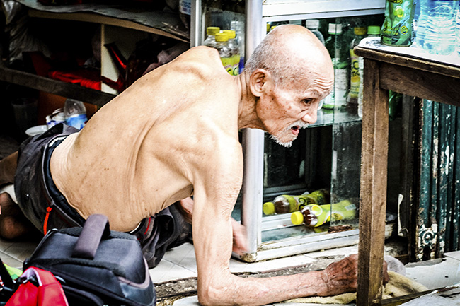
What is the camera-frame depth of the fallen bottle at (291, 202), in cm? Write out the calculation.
Edge pixels: (262, 207), (329, 197)
Real span across the line of sight ~ 35.9 cm
Span in pixels = sqrt((329 - 262)**2 + (207 - 197)**2) = 68 px
Focal length ~ 660 px
Depth = focal length * real span / span in pixels = 660 * 35.9 / 68 = 348.4 cm
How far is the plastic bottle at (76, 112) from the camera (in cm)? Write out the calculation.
Edge pixels: (75, 100), (75, 128)
Real span across the line of sight ~ 18.6 cm
Span in pixels = 128 - 100 = 28 px
Depth = focal length * real span / span in pixels = 660 * 18.6 / 28 = 438.4 cm
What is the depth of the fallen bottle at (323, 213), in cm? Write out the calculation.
Edge pixels: (290, 218), (356, 209)
Real span across the line of sight ~ 34.8 cm
Span in pixels = sqrt((356 - 290)**2 + (218 - 209)**2) = 67 px
Depth = focal length * real span / span in pixels = 660 * 34.8 / 67 = 342.8 cm
